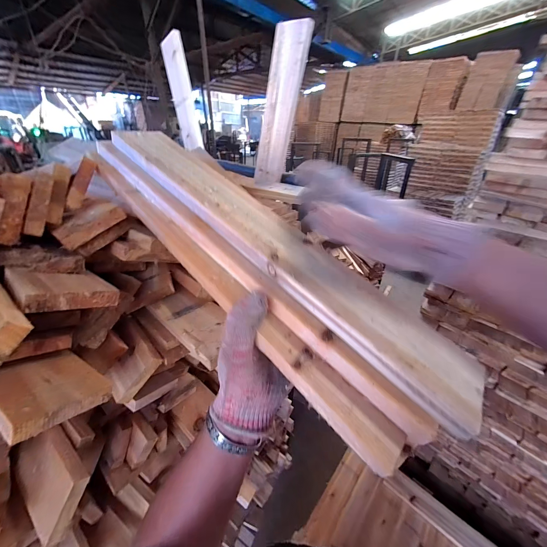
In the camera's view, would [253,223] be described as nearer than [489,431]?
Yes

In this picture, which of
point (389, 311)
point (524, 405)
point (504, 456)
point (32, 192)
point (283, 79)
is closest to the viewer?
point (389, 311)

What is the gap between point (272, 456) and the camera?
107.3 centimetres

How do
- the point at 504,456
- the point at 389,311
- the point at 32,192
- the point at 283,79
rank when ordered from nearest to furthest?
the point at 389,311 → the point at 32,192 → the point at 283,79 → the point at 504,456

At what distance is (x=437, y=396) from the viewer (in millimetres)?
177

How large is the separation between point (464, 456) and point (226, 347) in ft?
3.773

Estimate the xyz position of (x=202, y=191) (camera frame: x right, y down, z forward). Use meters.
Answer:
(-0.083, -0.096, 0.287)

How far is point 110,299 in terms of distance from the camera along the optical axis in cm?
25.1

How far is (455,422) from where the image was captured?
0.173 meters

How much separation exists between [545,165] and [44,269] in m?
0.873

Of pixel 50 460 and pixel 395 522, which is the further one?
pixel 395 522

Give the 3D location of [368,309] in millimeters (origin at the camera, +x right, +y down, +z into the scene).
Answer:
(87, 33, 223)

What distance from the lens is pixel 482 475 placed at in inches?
33.52

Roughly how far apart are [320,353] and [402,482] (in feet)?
3.444

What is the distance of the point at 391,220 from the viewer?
21.1cm

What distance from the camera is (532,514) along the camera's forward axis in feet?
2.593

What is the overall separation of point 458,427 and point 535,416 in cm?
84.3

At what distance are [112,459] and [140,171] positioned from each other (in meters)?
0.447

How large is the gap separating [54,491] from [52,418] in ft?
0.498

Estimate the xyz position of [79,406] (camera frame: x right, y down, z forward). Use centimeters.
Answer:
(-17.1, 11.8, 21.6)

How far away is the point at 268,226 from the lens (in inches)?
10.66

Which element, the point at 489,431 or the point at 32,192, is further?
the point at 489,431

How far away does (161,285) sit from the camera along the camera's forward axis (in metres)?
0.365
